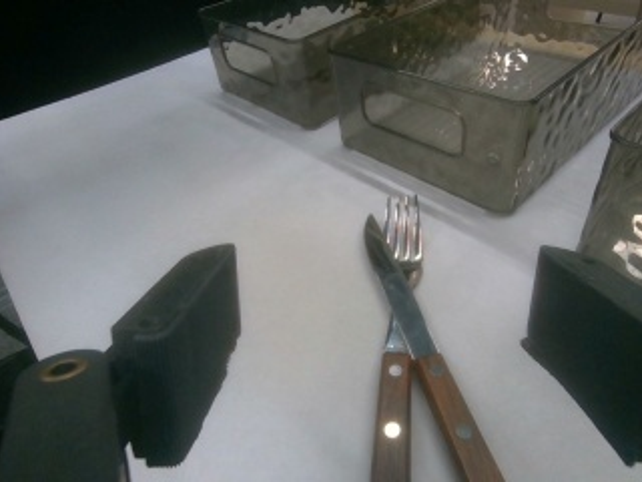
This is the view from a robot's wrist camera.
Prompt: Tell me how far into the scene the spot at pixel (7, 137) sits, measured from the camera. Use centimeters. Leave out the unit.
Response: 44.8

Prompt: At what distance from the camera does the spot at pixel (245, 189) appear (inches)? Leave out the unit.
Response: 12.9

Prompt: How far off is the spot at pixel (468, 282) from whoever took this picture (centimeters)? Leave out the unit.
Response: 23.5

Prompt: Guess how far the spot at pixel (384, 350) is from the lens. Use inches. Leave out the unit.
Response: 8.0

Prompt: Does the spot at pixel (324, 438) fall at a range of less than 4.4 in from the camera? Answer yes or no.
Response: No.

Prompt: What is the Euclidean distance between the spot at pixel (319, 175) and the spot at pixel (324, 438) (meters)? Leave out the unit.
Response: 0.196

